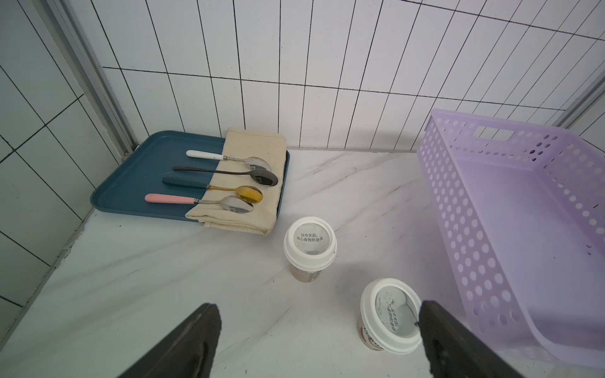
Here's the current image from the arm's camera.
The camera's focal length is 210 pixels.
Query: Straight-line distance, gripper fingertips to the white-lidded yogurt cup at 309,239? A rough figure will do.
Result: about 19 centimeters
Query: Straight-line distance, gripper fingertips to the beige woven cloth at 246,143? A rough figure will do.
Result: about 43 centimeters
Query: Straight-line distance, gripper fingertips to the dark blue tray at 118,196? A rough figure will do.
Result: about 43 centimeters
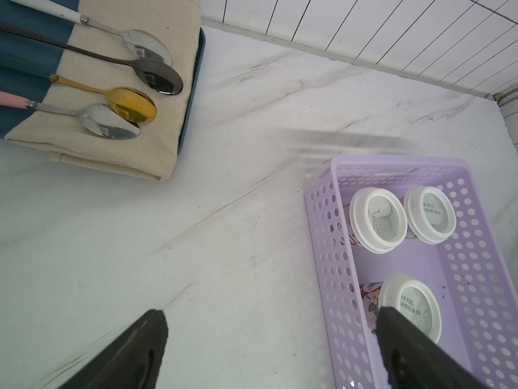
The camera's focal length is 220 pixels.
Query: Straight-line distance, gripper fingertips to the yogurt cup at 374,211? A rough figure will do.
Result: about 22 centimeters
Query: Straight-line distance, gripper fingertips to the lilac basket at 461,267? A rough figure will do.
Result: about 40 centimeters
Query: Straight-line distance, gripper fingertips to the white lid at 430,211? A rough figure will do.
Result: about 30 centimeters
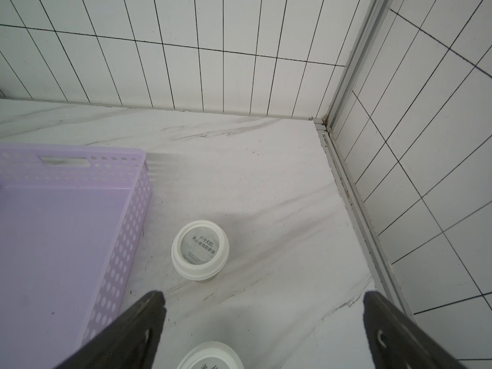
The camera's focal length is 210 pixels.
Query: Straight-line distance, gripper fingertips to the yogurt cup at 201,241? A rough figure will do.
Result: about 20 centimeters
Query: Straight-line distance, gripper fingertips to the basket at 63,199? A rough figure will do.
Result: about 42 centimeters
